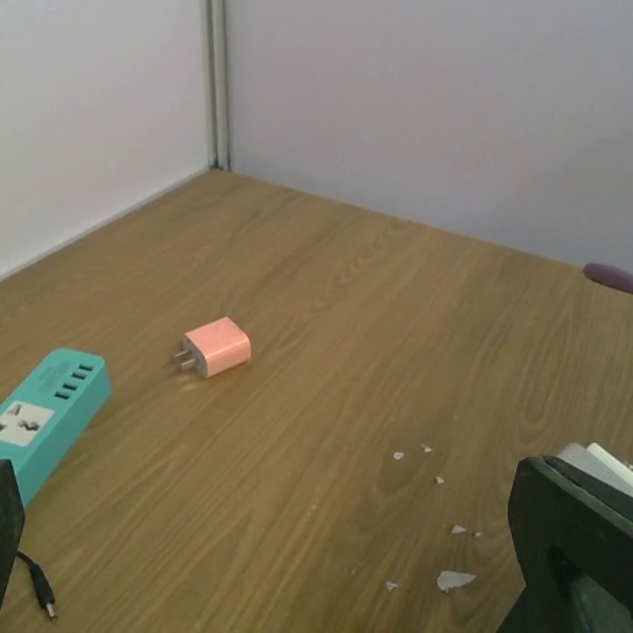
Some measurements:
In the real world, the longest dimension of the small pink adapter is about 61 mm.
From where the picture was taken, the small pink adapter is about 460 mm away.
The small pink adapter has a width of 42 mm.
